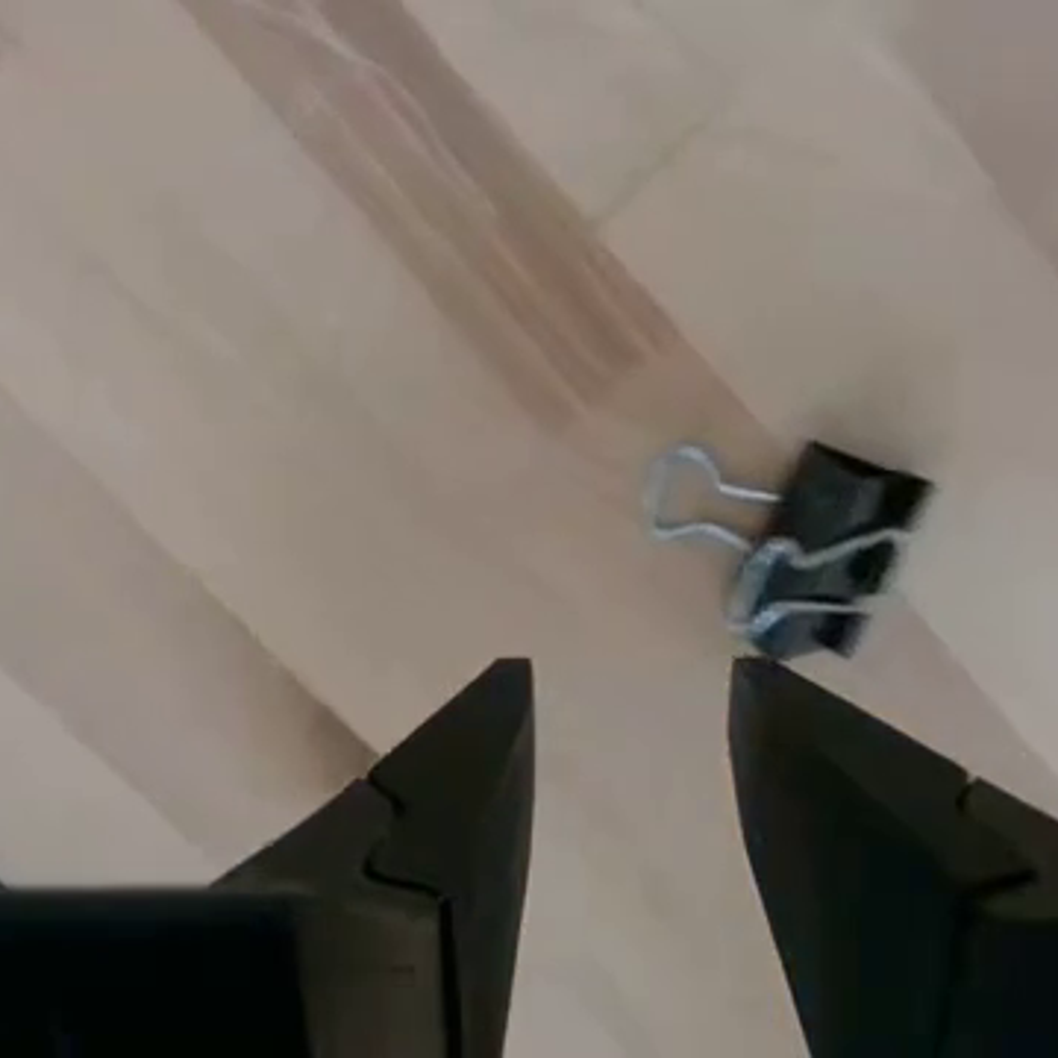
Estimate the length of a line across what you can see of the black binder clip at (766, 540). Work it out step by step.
Physical size ≈ 4.1 cm
Edges: (644, 500), (887, 581)
Size in pixels = sqrt((887 - 644)^2 + (581 - 500)^2) = 256 px
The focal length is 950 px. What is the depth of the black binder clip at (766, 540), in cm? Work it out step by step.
Depth = focal length * physical size / size in pixels = 950 * 4.1 / 256 = 15.2 cm
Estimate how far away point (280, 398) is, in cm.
16.1
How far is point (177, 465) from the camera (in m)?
0.168
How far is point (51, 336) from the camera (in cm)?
16.2
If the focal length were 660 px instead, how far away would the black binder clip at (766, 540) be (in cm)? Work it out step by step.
Depth = focal length * physical size / size in pixels = 660 * 4.1 / 256 = 10.6 cm
